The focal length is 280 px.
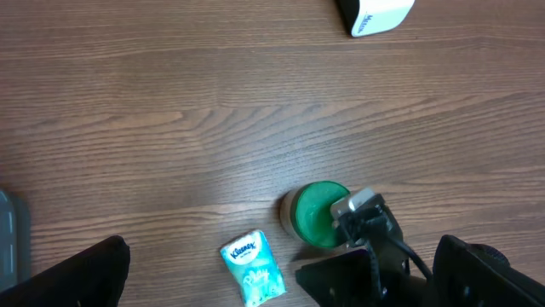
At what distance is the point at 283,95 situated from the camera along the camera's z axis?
1.251ft

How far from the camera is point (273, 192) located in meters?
0.35

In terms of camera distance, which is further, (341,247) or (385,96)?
(385,96)

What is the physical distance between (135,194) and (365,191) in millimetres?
259

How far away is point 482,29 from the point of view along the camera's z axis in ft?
1.50

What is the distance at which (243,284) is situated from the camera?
29.5 centimetres

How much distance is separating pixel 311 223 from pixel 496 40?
464 mm

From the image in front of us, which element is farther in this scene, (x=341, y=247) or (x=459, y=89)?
(x=459, y=89)

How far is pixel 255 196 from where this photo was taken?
1.142ft

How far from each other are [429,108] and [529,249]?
0.24 metres

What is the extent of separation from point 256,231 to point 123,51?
288 mm

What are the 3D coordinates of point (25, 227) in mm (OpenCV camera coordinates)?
(-272, 79, 299)

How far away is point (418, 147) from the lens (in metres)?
0.40

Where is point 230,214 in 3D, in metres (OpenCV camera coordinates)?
(-0.053, 0.073, 0.339)

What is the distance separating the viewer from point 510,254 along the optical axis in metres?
0.39

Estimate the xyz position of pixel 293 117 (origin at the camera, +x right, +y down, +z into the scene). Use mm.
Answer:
(27, -51, 377)

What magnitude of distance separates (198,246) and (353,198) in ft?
0.64

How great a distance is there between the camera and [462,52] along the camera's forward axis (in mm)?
443

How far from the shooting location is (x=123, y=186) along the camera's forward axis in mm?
327

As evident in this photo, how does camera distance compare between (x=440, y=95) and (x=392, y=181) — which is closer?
(x=392, y=181)

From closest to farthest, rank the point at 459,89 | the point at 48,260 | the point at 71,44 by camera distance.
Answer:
the point at 48,260
the point at 71,44
the point at 459,89

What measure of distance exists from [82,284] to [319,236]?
221mm

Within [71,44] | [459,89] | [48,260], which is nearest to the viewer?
[48,260]
